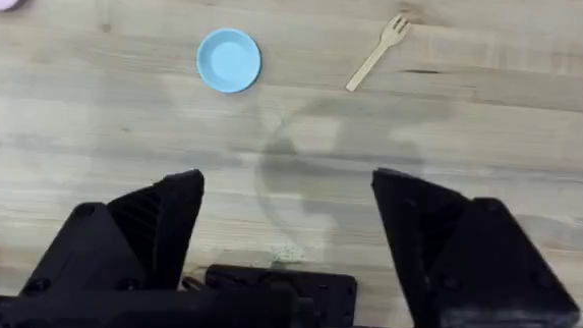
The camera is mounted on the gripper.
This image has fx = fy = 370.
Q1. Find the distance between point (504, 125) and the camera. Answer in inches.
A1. 19.0

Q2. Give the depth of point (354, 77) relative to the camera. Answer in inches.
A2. 18.5

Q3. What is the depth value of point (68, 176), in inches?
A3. 19.0

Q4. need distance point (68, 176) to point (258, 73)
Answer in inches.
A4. 11.1

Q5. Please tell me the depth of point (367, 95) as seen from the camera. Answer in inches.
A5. 18.7

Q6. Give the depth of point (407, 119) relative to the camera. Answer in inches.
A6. 18.9

